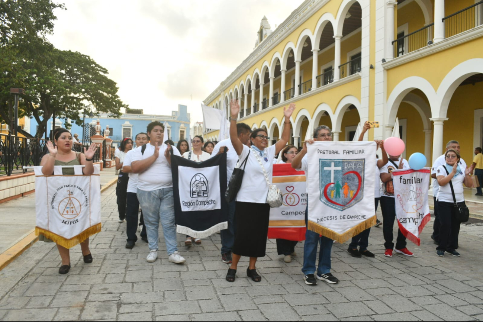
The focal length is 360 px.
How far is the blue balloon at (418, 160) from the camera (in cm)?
516.0
